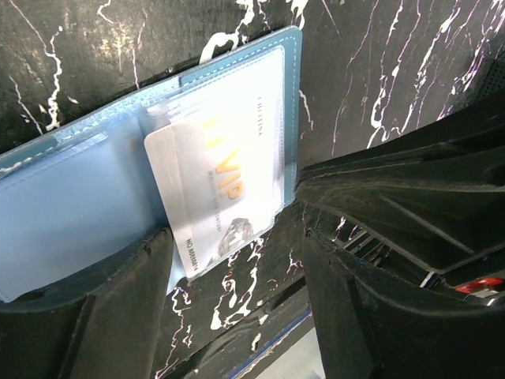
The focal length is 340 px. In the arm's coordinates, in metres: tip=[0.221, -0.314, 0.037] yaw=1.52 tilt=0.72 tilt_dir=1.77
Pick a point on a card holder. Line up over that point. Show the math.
Card holder: pixel (27, 217)
Spot straight below the gripper: (216, 216)
Offset right in the image ~ -0.066 m
Offset up in the image ~ 0.038 m
Image right, in the arm's axes = (cos(yaw), sin(yaw)) = (cos(1.52), sin(1.52)) = (0.051, 0.999)
Image up, in the arm's axes = (-sin(yaw), cos(yaw)) = (-0.999, 0.051)
Move = offset right * image right + offset up * image up = -0.066 * (0.051, 0.999) + 0.038 * (-0.999, 0.051) = (-0.041, -0.064) m
New position = tip + move = (0.221, -0.314) + (-0.041, -0.064) = (0.180, -0.378) m
Length of the move = sqrt((-0.041)**2 + (-0.064)**2) = 0.076 m
Lined up already (within 0.02 m)? 0.076 >= 0.02, so no
